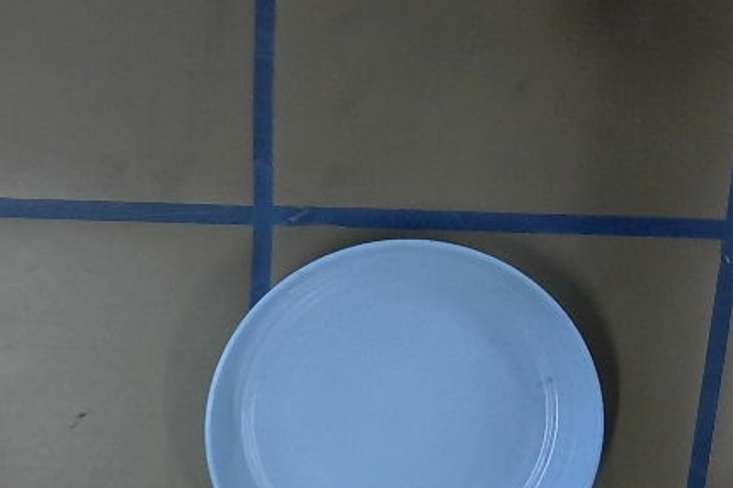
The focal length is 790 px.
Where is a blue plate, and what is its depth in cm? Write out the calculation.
Location: (403, 412)
Edge pixels: (206, 427), (602, 427)
Size in the image = 602 - 206 = 396 px
Actual size ≈ 20.2 cm
Distance from the camera = focal length × actual size / size in the image = 790 × 20.2 / 396 = 40.3 cm
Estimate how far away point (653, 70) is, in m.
0.39
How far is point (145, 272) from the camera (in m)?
0.41
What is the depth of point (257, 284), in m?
0.41
